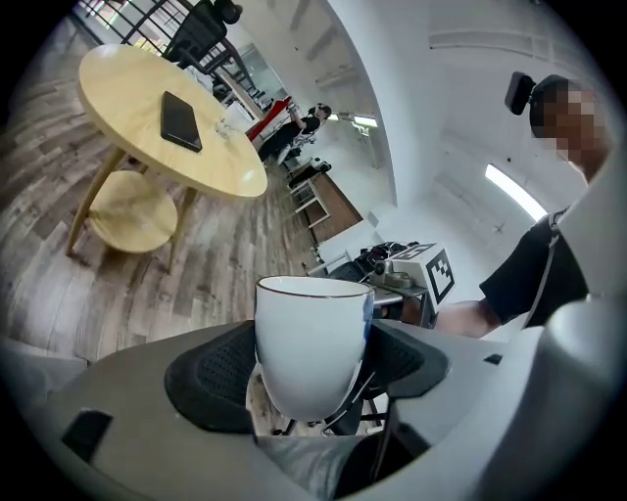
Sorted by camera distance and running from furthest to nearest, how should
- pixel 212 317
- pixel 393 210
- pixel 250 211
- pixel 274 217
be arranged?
pixel 393 210, pixel 274 217, pixel 250 211, pixel 212 317

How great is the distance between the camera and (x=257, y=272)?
1352 millimetres

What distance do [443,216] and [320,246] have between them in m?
2.798

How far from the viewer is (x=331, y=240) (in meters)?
3.448

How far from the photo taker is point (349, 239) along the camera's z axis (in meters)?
3.271

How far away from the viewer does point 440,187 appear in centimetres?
262.4

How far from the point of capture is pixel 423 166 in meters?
2.289

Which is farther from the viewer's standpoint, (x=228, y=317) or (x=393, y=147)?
(x=393, y=147)

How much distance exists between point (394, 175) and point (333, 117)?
162.47 inches

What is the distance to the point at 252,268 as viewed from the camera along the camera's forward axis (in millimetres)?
1308

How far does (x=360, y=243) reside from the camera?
122.72 inches

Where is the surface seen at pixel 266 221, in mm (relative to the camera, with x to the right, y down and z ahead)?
(-708, -415, 2090)

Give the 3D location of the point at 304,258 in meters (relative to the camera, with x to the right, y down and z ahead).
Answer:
(-0.210, 0.173, 2.803)

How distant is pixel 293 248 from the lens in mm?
2565

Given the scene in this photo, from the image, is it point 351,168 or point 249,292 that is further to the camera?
point 351,168

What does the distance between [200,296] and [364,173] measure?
4784 mm

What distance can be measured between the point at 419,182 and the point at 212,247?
3.627m

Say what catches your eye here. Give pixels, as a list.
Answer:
- cup [312,343]
